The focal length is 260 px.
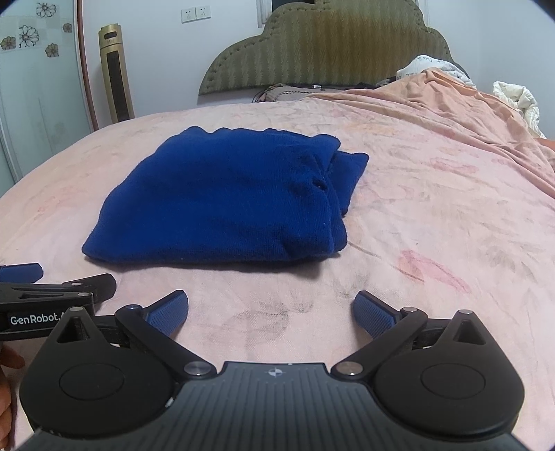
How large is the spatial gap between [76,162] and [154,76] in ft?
3.771

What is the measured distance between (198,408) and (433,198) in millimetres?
270

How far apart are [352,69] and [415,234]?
1.603 m

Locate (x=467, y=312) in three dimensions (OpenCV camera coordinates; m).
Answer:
(0.075, 0.031, 0.076)

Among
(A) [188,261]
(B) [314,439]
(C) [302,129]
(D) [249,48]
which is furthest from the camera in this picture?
(D) [249,48]

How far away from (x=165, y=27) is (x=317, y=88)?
3.267ft

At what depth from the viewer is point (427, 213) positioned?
0.209 m

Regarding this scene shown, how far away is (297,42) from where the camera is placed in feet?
3.947

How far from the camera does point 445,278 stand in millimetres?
147

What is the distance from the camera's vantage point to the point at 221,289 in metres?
0.156

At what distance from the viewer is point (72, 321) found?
66mm

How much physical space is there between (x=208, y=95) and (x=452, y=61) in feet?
6.170

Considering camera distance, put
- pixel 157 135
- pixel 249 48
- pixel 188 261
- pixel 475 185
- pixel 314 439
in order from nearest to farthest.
pixel 314 439
pixel 188 261
pixel 475 185
pixel 157 135
pixel 249 48

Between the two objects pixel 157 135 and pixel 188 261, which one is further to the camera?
pixel 157 135

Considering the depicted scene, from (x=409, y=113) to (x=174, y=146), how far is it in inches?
19.76

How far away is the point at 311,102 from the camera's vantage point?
0.656 m

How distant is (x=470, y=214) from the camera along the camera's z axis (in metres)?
0.202

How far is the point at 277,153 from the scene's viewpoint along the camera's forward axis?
0.767 ft

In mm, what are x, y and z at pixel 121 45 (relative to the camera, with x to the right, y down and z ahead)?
(-808, -987, 904)

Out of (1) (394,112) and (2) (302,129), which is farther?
(1) (394,112)

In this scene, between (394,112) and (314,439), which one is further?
(394,112)

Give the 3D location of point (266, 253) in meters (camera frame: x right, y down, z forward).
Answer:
(-0.005, 0.013, 0.157)

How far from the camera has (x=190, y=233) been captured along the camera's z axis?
170 mm
